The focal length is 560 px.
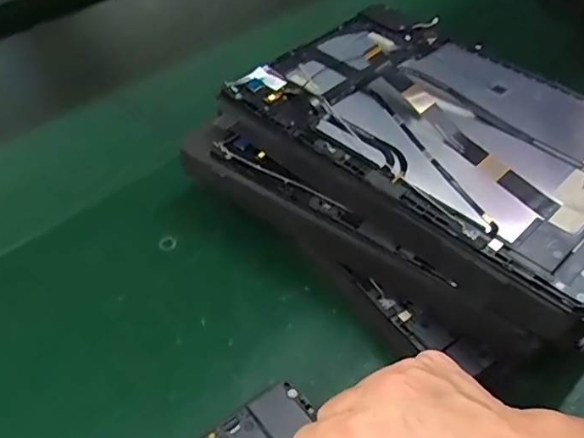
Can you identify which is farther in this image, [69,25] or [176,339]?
[69,25]

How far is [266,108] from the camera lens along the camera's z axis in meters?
0.337

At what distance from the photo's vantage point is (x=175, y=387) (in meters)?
0.305

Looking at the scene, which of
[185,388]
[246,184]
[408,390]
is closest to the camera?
[408,390]

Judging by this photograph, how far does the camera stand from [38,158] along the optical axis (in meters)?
0.500

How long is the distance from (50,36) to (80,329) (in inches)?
46.51

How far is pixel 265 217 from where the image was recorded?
347 mm

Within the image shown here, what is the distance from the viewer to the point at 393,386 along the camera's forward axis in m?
0.199

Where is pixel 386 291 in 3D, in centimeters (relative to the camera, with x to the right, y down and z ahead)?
(5.4, 4.1, 30.7)

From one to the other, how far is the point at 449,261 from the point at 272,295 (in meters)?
0.119

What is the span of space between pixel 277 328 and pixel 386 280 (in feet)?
0.235

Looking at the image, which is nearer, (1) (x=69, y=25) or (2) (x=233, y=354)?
(2) (x=233, y=354)

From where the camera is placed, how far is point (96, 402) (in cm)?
30.3

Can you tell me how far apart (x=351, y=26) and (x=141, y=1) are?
113.9cm

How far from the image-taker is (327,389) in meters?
0.298

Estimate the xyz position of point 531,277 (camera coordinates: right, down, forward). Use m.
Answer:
(0.107, 0.026, 0.238)

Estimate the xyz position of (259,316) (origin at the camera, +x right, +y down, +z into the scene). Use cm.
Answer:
(-1.9, 5.9, 33.3)

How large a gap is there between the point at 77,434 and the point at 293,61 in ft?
0.835

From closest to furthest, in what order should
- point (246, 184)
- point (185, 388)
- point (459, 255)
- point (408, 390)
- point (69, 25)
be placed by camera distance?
point (408, 390)
point (459, 255)
point (185, 388)
point (246, 184)
point (69, 25)

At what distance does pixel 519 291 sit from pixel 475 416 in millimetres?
71

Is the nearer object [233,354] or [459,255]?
[459,255]

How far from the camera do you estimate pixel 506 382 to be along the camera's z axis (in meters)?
0.292

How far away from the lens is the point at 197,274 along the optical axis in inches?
13.98
